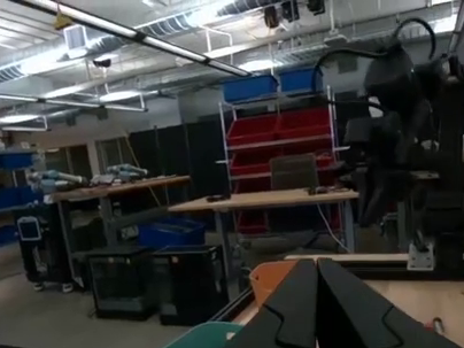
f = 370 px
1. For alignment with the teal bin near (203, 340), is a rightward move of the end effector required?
no
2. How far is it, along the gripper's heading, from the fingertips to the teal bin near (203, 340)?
12.1 in
